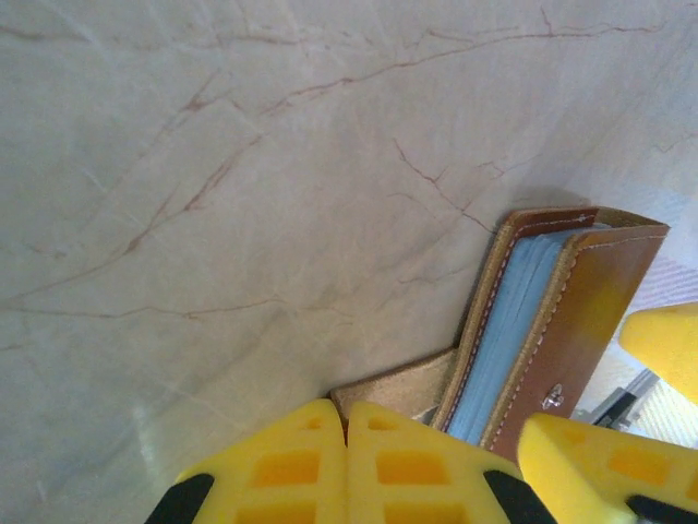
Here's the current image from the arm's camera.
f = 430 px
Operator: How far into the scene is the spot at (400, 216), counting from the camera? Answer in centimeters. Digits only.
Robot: 8.2
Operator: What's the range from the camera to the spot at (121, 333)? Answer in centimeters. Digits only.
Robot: 5.6
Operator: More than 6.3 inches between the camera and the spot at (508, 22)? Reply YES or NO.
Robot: NO.
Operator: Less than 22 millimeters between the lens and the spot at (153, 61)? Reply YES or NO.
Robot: NO.
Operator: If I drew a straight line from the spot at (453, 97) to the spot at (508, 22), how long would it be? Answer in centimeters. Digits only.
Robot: 1.8
